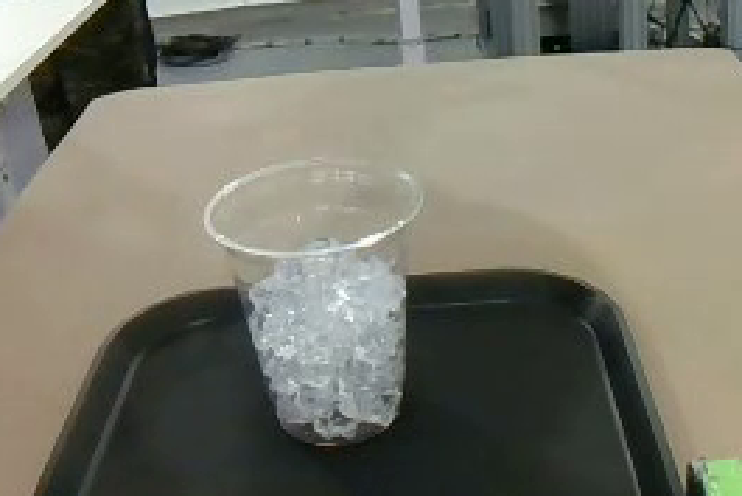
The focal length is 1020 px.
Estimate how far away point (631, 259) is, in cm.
56.6
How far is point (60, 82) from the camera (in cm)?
223.3
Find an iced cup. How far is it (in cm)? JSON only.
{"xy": [303, 306], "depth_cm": 39.6}
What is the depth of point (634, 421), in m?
0.426
